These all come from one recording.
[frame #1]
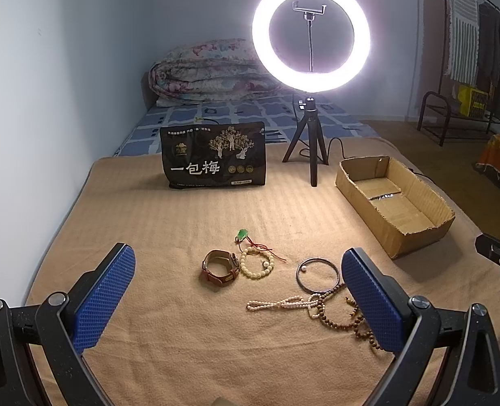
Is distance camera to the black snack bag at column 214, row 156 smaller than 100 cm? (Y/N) Y.
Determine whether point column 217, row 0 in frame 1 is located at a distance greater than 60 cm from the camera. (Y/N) Y.
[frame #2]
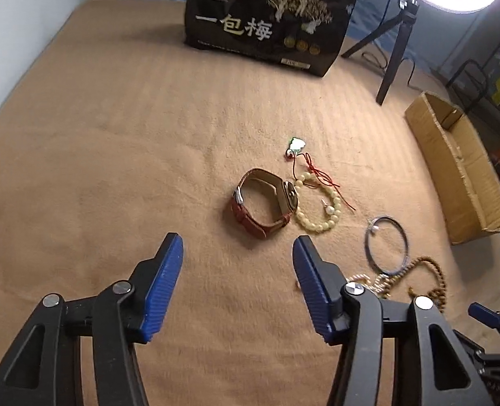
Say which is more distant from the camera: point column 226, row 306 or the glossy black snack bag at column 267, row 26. The glossy black snack bag at column 267, row 26.
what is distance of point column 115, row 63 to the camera 26.5 cm.
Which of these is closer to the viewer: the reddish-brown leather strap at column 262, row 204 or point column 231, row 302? Point column 231, row 302.
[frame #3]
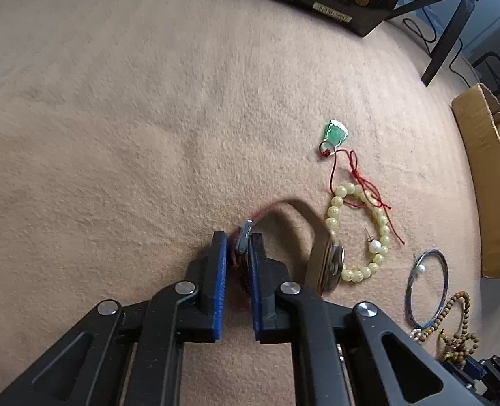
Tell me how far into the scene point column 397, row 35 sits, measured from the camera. 26.1 cm.
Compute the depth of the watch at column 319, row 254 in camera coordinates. 12.8 cm.
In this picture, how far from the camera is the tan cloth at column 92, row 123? 11.9 cm.
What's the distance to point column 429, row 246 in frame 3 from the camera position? 17.5 cm.
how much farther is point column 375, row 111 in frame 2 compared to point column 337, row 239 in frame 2 11.5 cm.
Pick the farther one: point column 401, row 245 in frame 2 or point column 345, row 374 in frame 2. Point column 401, row 245 in frame 2.
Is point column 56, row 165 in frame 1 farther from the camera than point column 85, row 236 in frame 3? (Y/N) Y.
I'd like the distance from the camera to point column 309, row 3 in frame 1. 38.3 cm.
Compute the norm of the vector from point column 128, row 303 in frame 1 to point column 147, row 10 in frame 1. 147.8 cm.
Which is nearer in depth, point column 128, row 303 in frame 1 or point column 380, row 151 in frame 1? Point column 128, row 303 in frame 1.
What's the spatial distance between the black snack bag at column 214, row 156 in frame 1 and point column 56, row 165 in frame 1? 38.3 cm.
